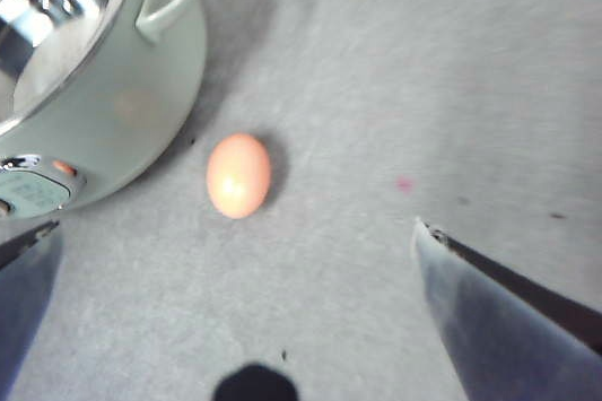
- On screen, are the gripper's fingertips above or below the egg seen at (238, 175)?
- below
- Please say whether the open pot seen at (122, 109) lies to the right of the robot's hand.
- nope
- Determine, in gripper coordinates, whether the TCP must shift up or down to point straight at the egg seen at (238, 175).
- down
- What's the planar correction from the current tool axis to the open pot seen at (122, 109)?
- 7.7 centimeters to the left / 2.5 centimeters down
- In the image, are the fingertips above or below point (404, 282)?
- above
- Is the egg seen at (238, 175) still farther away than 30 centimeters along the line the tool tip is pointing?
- nope
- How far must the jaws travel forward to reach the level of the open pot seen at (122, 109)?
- 18.2 centimeters
